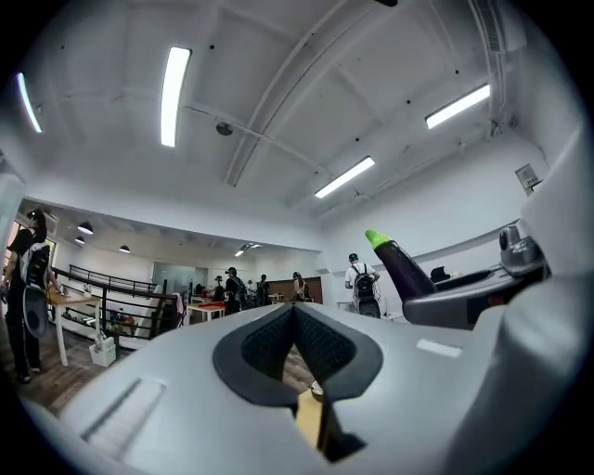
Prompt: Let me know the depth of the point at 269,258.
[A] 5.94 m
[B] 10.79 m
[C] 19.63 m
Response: [A] 5.94 m

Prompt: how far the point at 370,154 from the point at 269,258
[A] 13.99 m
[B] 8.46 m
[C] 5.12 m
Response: [C] 5.12 m

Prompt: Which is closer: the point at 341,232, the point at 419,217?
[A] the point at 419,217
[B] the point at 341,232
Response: [A] the point at 419,217

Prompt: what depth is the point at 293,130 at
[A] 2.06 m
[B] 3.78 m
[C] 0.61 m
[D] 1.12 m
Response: [A] 2.06 m

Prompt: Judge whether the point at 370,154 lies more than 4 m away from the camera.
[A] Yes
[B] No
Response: [B] No

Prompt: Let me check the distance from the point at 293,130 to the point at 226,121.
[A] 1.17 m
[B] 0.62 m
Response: [A] 1.17 m

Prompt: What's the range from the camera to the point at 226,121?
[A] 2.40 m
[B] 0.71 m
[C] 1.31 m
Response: [C] 1.31 m

